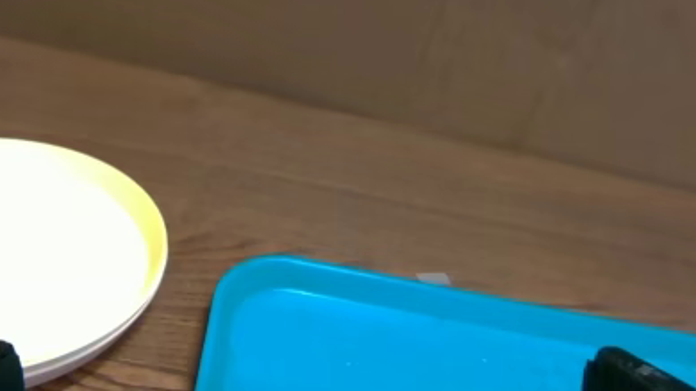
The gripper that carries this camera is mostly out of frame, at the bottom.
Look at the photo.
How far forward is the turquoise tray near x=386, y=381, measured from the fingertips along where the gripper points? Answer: 167 mm
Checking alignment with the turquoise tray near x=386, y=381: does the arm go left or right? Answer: Right
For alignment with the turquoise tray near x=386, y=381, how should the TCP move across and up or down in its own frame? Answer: Right: 46 mm and down: 176 mm
